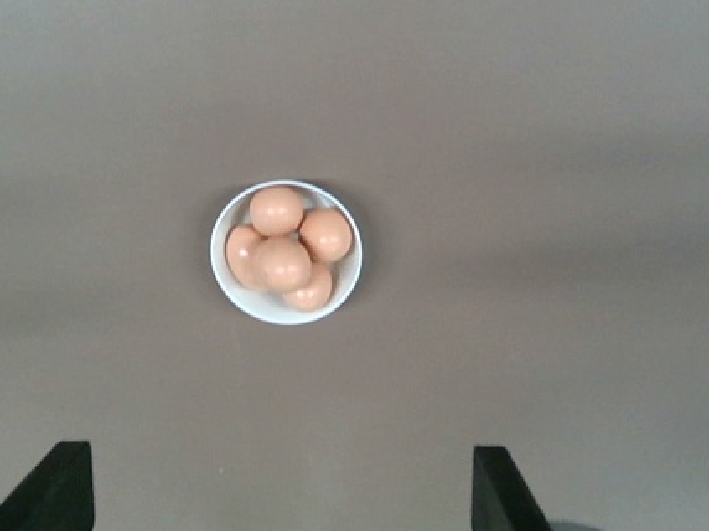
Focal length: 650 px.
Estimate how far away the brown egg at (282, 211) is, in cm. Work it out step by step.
True size: about 4.0 cm
Opposite edges: (250, 211), (302, 211)
Apparent size = 302 - 250 = 52 px
Distance = focal length * true size / apparent size = 650 * 4.0 / 52 = 50.0 cm
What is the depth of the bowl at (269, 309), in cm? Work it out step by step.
True size: about 12.1 cm
Opposite edges: (210, 252), (361, 252)
Apparent size = 361 - 210 = 151 px
Distance = focal length * true size / apparent size = 650 * 12.1 / 151 = 52.1 cm
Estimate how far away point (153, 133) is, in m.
0.530
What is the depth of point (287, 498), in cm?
64.0
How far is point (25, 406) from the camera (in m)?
0.611
